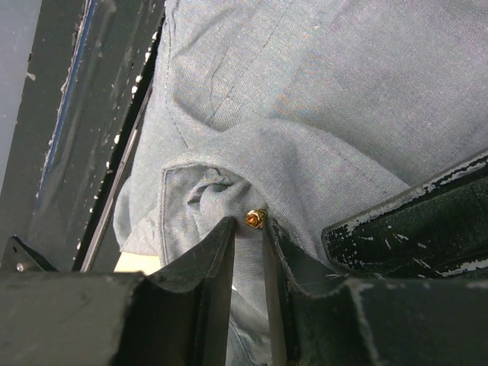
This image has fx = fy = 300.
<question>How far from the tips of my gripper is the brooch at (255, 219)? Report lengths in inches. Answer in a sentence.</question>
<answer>The distance from the fingertips to the brooch at (255, 219) is 0.3 inches.</answer>
